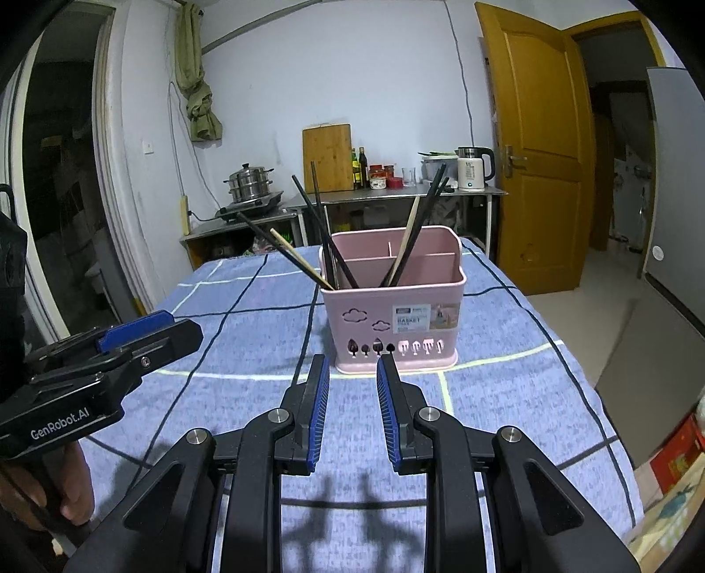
Q1. Please give distance of the spot at <408, 161> from the spot at <577, 323>. Use cm. Leave out the unit.
A1. 151

Q2. For this image, determine the depth of the spot at <479, 219>. Use cm. Leave out the unit.
A2. 152

Q3. The spot at <292, 103> from the spot at <495, 424>, distance (cm)? Leave out the unit.
A3. 189

Q4. Depth to the spot at <577, 323>, please. Use cm. Leave out the unit.
A4. 125

Q5. If I'm looking through this camera, how far away is the spot at <198, 243> (cm)? Leave out the unit.
A5. 146

Q6. Tell me the distance from the viewpoint to the spot at <292, 103>. Use cm. Leave out the unit.
A6. 141

Q7. Is the separation between the spot at <408, 161> and the camera under 300 centimeters? Yes or no?
A7. yes

Q8. What's the depth of the spot at <187, 94> in this frame (cm)? Leave out the unit.
A8. 118

